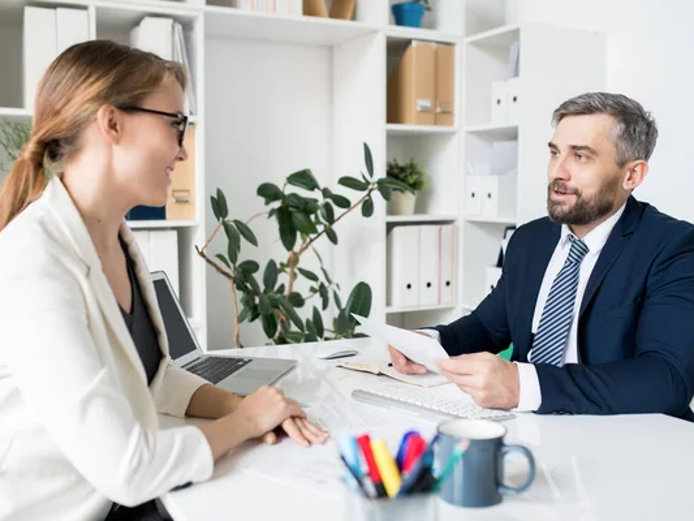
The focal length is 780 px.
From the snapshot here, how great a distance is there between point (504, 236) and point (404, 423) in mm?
2340

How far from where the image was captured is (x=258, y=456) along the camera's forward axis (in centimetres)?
125

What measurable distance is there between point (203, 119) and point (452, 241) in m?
1.33

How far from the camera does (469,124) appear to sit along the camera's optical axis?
370 cm

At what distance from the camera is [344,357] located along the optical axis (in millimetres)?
1960

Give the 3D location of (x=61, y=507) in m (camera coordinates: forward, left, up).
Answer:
(1.17, 0.43, -0.37)

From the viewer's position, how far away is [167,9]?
120 inches

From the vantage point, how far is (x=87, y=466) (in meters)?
1.06

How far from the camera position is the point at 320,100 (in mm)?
3866

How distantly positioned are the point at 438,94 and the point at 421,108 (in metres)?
0.13

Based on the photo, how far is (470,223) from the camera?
376cm

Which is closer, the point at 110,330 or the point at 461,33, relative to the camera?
the point at 110,330

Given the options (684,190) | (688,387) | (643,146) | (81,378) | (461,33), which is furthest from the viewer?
(461,33)

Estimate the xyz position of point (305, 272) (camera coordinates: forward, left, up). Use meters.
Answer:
(3.38, 0.18, -0.05)

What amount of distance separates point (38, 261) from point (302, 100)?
2.82 m

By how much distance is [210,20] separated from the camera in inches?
128

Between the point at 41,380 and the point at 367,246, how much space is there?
8.66 ft

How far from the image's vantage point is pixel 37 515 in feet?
3.78

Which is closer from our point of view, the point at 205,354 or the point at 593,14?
the point at 205,354

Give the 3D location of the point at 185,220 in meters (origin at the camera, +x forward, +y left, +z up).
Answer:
(3.13, 0.65, 0.16)

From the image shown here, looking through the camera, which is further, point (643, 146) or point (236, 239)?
point (236, 239)

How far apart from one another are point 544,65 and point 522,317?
162cm

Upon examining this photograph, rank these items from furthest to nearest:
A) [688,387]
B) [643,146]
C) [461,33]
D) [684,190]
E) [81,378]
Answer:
1. [461,33]
2. [684,190]
3. [643,146]
4. [688,387]
5. [81,378]
